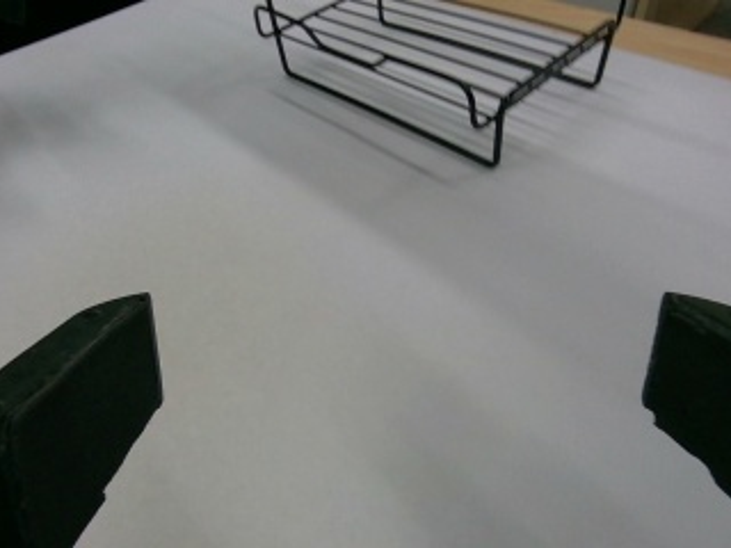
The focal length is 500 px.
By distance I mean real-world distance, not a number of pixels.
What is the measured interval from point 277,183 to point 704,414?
0.250 metres

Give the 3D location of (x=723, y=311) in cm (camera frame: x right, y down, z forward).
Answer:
(5.8, 0.6, 8.1)

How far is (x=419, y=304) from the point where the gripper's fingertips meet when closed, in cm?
11.2

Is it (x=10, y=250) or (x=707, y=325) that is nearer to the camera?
(x=707, y=325)

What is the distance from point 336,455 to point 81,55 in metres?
0.471

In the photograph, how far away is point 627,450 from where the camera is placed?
0.562 ft

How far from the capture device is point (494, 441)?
0.178m

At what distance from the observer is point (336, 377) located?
0.202m

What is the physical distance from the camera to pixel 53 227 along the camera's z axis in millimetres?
290

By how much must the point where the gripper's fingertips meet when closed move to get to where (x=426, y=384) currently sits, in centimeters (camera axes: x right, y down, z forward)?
(1.7, 3.7, 8.4)

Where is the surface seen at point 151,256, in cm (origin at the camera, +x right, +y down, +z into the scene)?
(-11.4, -0.9, 26.3)

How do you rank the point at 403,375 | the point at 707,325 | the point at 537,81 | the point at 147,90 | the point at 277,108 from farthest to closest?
1. the point at 147,90
2. the point at 277,108
3. the point at 537,81
4. the point at 403,375
5. the point at 707,325

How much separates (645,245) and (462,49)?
22.5cm

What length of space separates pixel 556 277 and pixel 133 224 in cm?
22.9

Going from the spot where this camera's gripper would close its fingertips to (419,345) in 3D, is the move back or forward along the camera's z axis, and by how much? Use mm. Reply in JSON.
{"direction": "forward", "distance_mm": 96}

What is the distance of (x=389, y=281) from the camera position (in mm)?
234

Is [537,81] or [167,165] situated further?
[167,165]

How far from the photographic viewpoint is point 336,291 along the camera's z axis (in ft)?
0.764

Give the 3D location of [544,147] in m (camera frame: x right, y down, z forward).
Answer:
(0.104, -0.073, 0.289)

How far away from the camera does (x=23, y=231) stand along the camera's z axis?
29.1 cm

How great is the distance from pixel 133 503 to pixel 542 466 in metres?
0.145

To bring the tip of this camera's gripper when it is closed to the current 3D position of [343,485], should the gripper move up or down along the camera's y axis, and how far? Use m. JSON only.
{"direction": "down", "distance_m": 0.067}

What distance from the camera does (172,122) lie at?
1.171 feet

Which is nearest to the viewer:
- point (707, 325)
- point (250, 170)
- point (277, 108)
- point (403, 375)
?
point (707, 325)

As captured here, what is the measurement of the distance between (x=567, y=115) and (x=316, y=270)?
0.189m

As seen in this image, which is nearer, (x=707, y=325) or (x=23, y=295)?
(x=707, y=325)

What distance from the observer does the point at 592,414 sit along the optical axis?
7.12 inches
